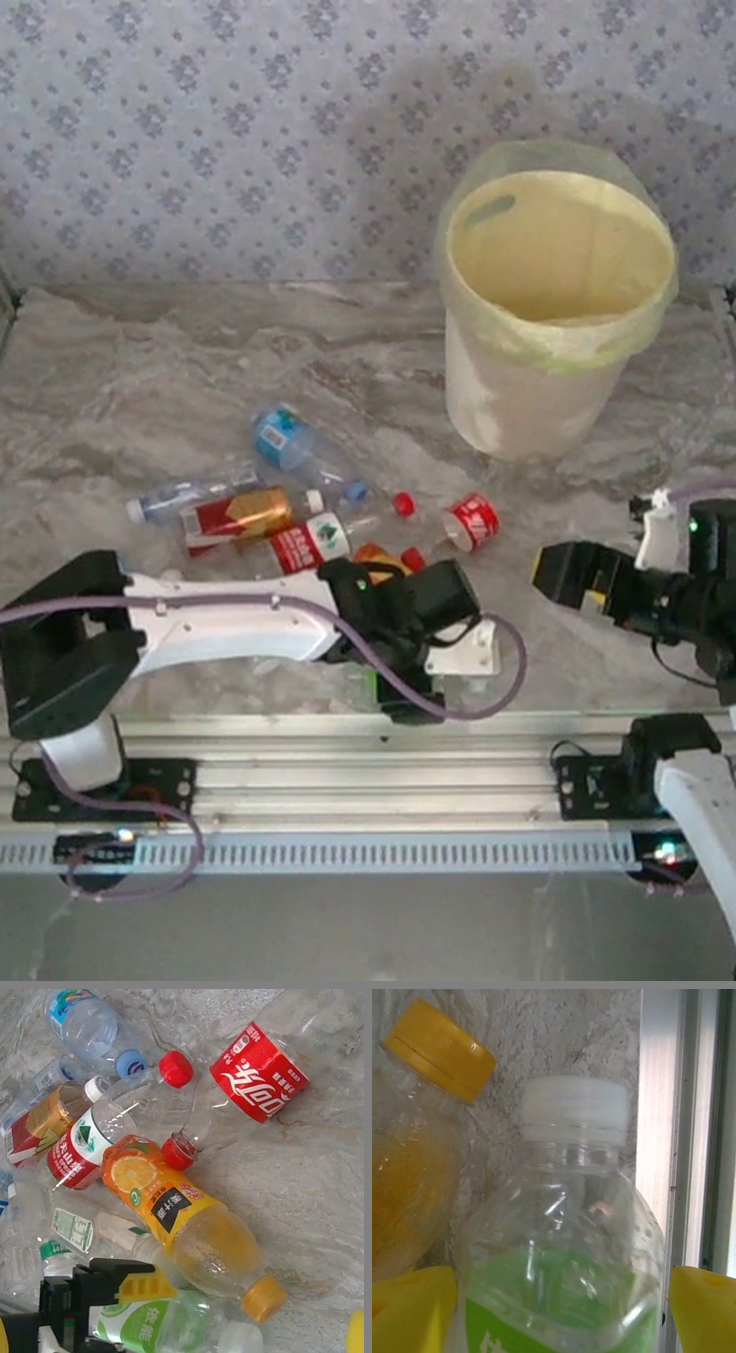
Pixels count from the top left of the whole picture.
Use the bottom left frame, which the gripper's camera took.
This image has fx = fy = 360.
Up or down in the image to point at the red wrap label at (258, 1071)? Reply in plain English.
Go up to aim at the red wrap label at (258, 1071).
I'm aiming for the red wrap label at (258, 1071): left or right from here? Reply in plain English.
It's right for the red wrap label at (258, 1071).
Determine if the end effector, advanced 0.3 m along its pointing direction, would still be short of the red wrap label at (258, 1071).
Nope.
